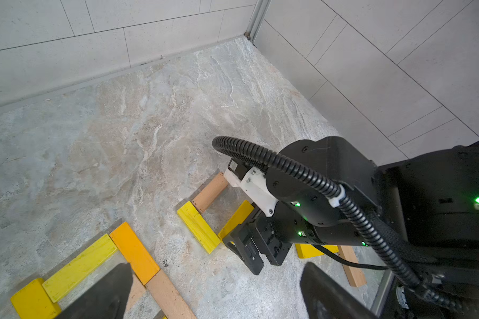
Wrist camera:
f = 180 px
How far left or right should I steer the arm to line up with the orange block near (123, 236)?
Roughly 14.2 cm to the left for the orange block near (123, 236).
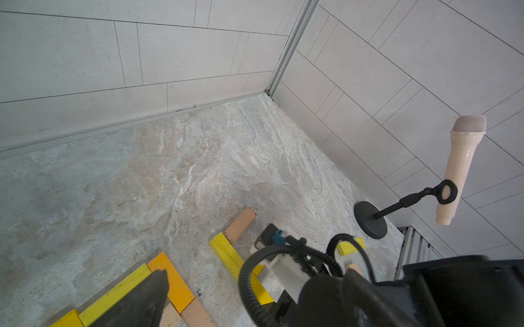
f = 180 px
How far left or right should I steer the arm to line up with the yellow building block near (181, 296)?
Roughly 11.6 cm to the left for the yellow building block near (181, 296).
